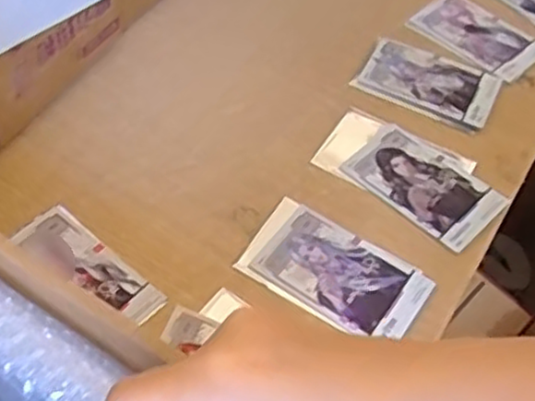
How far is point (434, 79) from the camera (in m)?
0.553
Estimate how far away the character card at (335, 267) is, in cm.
44.7
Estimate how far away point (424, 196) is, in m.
0.490
